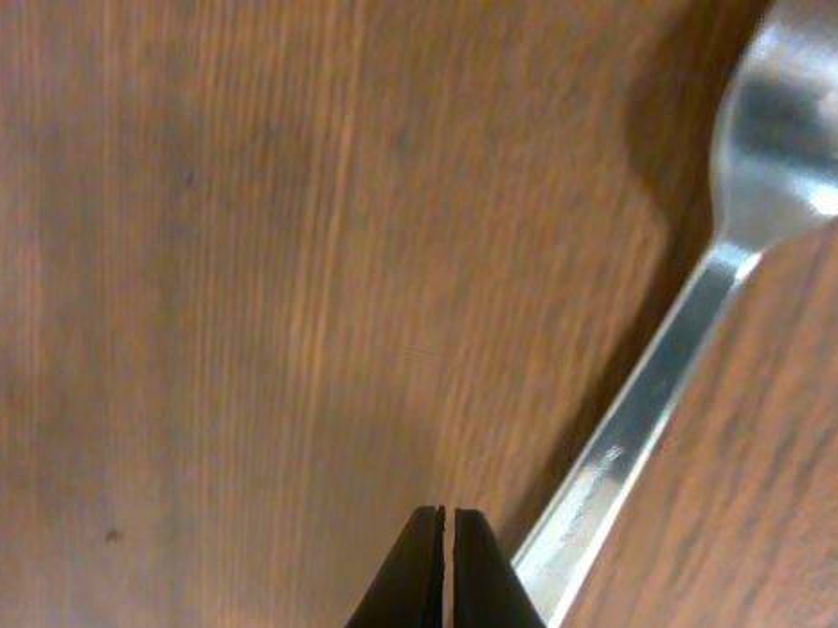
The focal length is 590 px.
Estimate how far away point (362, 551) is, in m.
0.149
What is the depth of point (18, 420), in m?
0.187
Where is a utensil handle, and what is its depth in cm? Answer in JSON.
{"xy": [558, 551], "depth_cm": 12.7}
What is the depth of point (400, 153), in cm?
11.9
